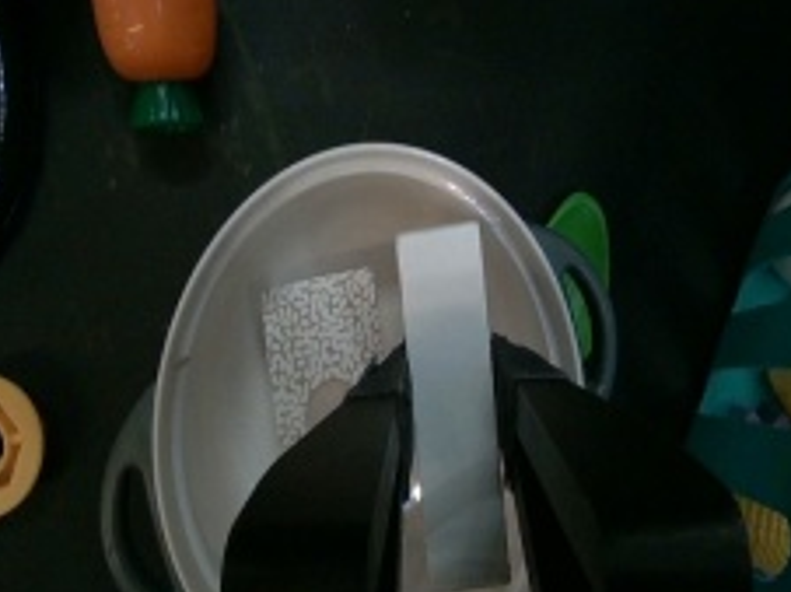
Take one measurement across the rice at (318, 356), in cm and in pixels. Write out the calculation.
Physical size ≈ 3.4 cm
Edge pixels: (266, 365), (380, 347)
Size in the image = sqrt((380 - 266)^2 + (365 - 347)^2) = 115 px
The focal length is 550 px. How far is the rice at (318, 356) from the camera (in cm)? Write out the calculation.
Distance = focal length * physical size / size in the image = 550 * 3.4 / 115 = 16.3 cm
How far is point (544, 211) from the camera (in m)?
0.196
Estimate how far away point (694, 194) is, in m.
0.207
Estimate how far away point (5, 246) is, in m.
0.167
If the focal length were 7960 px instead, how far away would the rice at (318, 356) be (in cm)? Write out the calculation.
Distance = focal length * physical size / size in the image = 7960 * 3.4 / 115 = 235.3 cm
